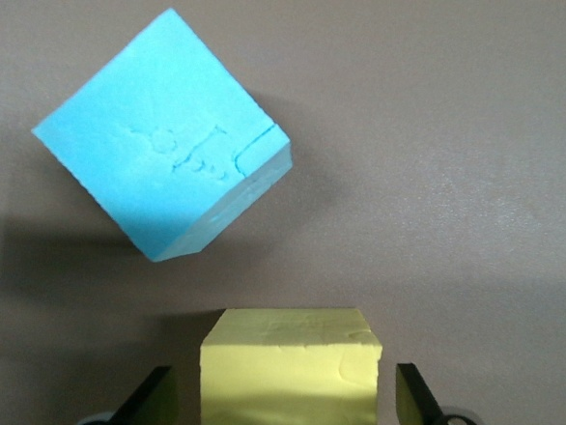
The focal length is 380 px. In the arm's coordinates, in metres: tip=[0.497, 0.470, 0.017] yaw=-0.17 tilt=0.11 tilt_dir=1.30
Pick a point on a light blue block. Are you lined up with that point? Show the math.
Light blue block: pixel (164, 135)
Where the gripper would land: (286, 369)
Error right in the picture ~ -0.036 m
Error up in the picture ~ 0.092 m
Picture right, in the arm's axes = (cos(yaw), sin(yaw)) = (cos(-0.17), sin(-0.17)) = (0.986, -0.169)
Picture up, in the arm's axes = (-sin(yaw), cos(yaw)) = (0.169, 0.986)
Move = error right * picture right + error up * picture up = -0.036 * (0.986, -0.169) + 0.092 * (0.169, 0.986) = (-0.020, 0.097) m
Target = tip + move = (0.497, 0.470) + (-0.020, 0.097) = (0.477, 0.567) m
Distance to move = sqrt((-0.020)**2 + 0.097**2) = 0.099 m
Lined up (within 0.02 m)? 0.099 >= 0.02, so no
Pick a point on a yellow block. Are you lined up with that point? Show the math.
Yellow block: pixel (287, 373)
Where the gripper would land: (286, 369)
Error right in the picture ~ 0.003 m
Error up in the picture ~ 0.013 m
Picture right, in the arm's axes = (cos(yaw), sin(yaw)) = (cos(-0.17), sin(-0.17)) = (0.986, -0.169)
Picture up, in the arm's axes = (-sin(yaw), cos(yaw)) = (0.169, 0.986)
Move = error right * picture right + error up * picture up = 0.003 * (0.986, -0.169) + 0.013 * (0.169, 0.986) = (0.005, 0.012) m
Target = tip + move = (0.497, 0.470) + (0.005, 0.012) = (0.502, 0.482) m
Distance to move = sqrt(0.005**2 + 0.012**2) = 0.013 m
Lined up (within 0.02 m)? 0.013 < 0.02, so yes
